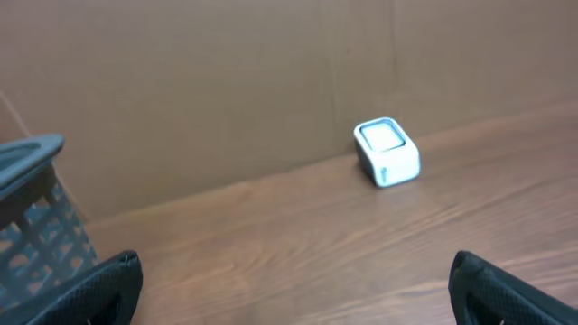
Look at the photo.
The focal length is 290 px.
Out of the surface at (328, 213) and the surface at (551, 46), which one is the farther away? The surface at (551, 46)
Out of the surface at (36, 45) and the surface at (379, 280), which one is the farther away? The surface at (36, 45)
Compute the depth of the surface at (318, 41) in camera coordinates. 59.4 centimetres
Estimate how far from the lens the surface at (390, 72) is. 63.8 centimetres
Find the distance between the surface at (379, 280) and the surface at (318, 41). 45.8 centimetres
how far away is the surface at (550, 14) from the camera in this shot 62.1 centimetres
Between the surface at (550, 14) and the surface at (390, 72), how far is it? 35.7 centimetres
